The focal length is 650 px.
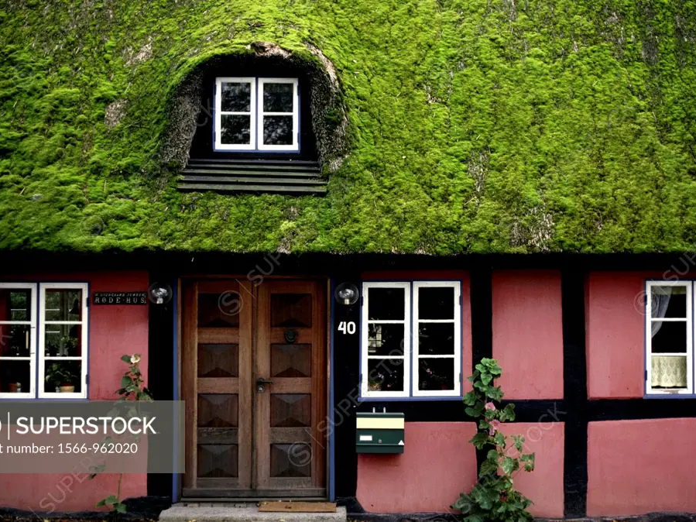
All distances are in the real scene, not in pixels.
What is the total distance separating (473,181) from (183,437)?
174 inches

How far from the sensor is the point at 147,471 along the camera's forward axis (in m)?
7.31

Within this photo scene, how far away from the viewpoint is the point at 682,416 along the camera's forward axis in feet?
24.6

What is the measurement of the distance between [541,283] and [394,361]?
1.94 metres

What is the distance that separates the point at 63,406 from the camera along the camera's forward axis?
289 inches

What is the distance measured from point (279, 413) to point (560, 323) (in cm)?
347

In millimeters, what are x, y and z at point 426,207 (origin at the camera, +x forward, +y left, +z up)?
(7074, -859, 591)

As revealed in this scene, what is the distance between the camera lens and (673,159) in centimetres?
745

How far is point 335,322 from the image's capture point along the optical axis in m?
7.48

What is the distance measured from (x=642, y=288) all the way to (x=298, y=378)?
13.7ft

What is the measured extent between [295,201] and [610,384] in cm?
421

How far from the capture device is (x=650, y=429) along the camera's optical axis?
7.46 metres

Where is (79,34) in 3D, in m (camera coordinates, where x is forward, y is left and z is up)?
(7.97, 3.30, 2.78)

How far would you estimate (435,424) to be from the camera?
741 centimetres

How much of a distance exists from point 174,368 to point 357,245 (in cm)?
254

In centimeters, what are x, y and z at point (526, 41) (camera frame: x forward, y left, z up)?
(806, -224, 275)

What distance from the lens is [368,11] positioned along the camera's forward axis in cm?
814

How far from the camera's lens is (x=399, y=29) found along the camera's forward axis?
26.4ft
